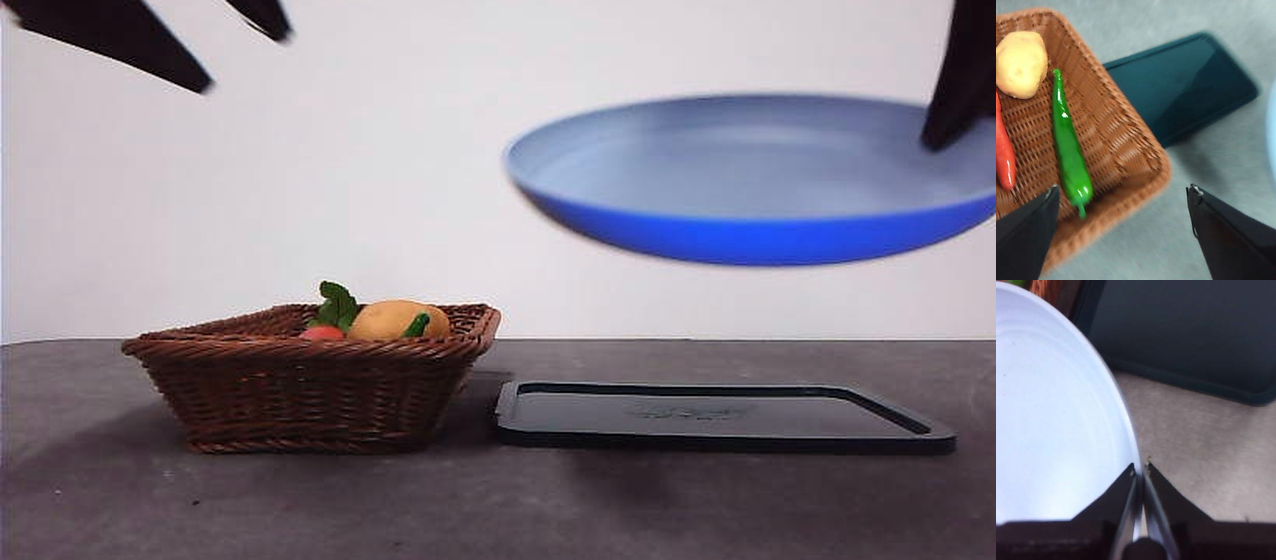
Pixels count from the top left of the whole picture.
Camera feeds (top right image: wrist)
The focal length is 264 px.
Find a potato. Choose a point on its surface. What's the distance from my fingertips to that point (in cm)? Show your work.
Where the fingertips would meet: at (1124, 193), depth ≈ 13.3 cm
Potato: at (1020, 63), depth ≈ 31.1 cm
Forward = object depth - fingertip depth = 31.1 - 13.3 = 17.8 cm
Right of the fingertips ≈ -12.2 cm
Down from the fingertips ≈ -11.6 cm
Total distance = sqrt(forward^2 + right^2 + down^2) = sqrt(17.8^2 + (-12.2)^2 + (-11.6)^2) = 24.5 cm
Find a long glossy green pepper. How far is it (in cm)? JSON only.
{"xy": [1069, 147], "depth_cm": 30.6}
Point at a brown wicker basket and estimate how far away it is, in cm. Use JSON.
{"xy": [1126, 146], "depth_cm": 33.0}
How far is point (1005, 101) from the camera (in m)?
0.343
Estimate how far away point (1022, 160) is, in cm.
31.6
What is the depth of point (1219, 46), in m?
0.500
